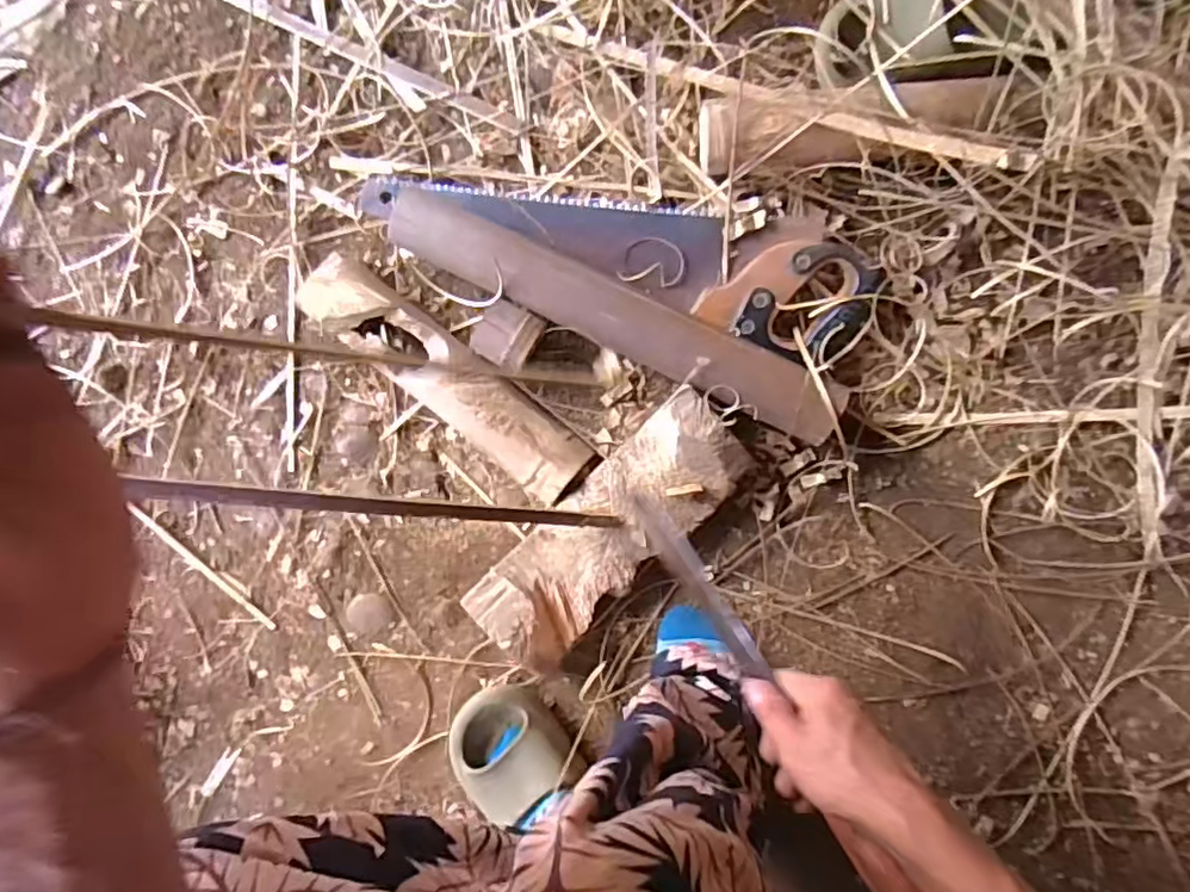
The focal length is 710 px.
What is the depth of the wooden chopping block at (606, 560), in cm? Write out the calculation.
Edges: (492, 641), (723, 421)
Actual span: about 30.0 cm
Span in the image = sqrt((723 - 492)^2 + (641 - 421)^2) = 319 px
Distance from the camera = focal length * actual span / span in the image = 710 * 30.0 / 319 = 66.8 cm
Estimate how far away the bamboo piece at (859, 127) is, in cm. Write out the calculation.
Edges: (701, 161), (1039, 155)
Actual span: about 30.2 cm
Span in the image = sqrt((1039 - 701)^2 + (161 - 155)^2) = 338 px
Distance from the camera = focal length * actual span / span in the image = 710 * 30.2 / 338 = 63.4 cm
